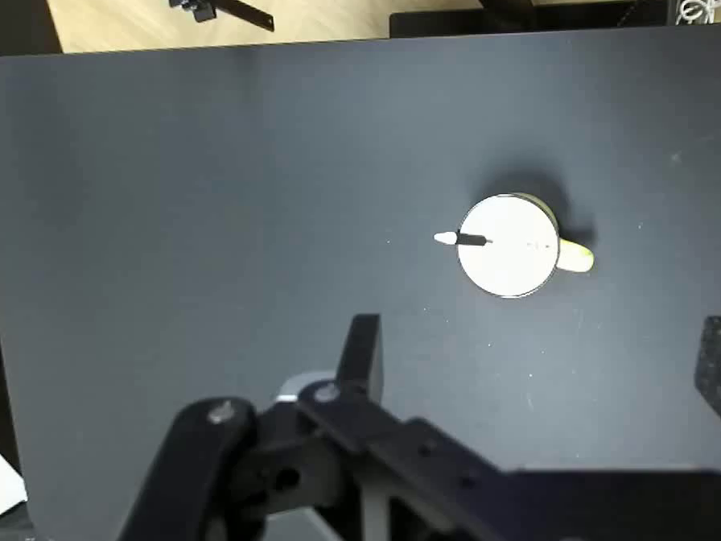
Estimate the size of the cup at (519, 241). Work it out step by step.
True span ≈ 9.7 cm
Opposite edges: (460, 265), (557, 226)
Apparent span = √((557 − 460)² + (265 − 226)²) = 105 px
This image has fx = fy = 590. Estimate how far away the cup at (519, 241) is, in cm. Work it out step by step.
Depth = focal length × true span ÷ apparent span = 590 × 9.7 ÷ 105 = 54.5 cm
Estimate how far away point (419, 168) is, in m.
0.633
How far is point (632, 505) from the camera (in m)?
0.088
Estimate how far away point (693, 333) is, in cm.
60.5
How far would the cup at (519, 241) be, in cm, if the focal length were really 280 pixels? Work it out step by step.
Depth = focal length × true span ÷ apparent span = 280 × 9.7 ÷ 105 = 25.9 cm
